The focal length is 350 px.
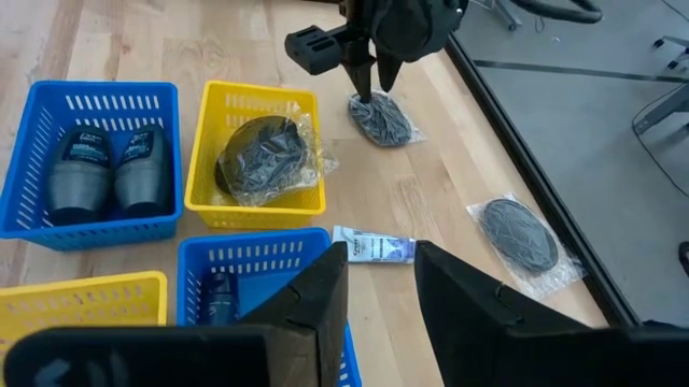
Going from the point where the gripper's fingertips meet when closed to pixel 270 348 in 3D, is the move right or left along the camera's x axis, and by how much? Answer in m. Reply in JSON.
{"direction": "left", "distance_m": 0.018}

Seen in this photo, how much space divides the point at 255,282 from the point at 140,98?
208 millimetres

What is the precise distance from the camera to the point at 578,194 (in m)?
1.833

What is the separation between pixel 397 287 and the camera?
1.104 feet

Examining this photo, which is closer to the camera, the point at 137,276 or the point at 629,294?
the point at 137,276

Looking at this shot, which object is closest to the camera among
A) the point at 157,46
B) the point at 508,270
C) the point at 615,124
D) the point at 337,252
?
the point at 337,252

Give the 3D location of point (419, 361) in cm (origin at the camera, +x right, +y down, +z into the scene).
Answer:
(6.4, 14.5, 30.3)

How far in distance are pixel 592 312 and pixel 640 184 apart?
220.0 centimetres

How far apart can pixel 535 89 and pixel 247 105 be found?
2.497 meters

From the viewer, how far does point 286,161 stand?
0.307 meters

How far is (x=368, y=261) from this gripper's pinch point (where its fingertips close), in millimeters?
239

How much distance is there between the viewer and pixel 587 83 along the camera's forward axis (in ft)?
8.457

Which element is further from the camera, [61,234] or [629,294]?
[629,294]

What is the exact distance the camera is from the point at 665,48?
3.328 m

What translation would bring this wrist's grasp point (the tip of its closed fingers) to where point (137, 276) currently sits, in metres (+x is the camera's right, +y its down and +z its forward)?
(-0.147, 0.035, 0.118)

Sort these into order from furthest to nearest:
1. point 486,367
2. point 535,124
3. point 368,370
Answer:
point 535,124
point 368,370
point 486,367

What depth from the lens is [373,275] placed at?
338 millimetres

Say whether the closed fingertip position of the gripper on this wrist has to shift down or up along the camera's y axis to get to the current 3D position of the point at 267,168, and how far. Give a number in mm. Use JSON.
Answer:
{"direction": "up", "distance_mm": 42}

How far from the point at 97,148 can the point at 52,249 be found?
91mm

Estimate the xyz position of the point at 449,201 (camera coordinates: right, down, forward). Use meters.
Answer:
(0.123, 0.007, 0.415)

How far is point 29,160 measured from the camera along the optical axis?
0.873ft

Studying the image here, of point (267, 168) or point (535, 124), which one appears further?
point (535, 124)

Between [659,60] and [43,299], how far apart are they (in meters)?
4.433

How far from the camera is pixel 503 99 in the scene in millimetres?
2179

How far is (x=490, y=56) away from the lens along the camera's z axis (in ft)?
8.042

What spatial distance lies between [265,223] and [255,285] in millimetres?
55

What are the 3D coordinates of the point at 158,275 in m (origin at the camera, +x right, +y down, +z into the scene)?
(-0.125, 0.054, 0.232)
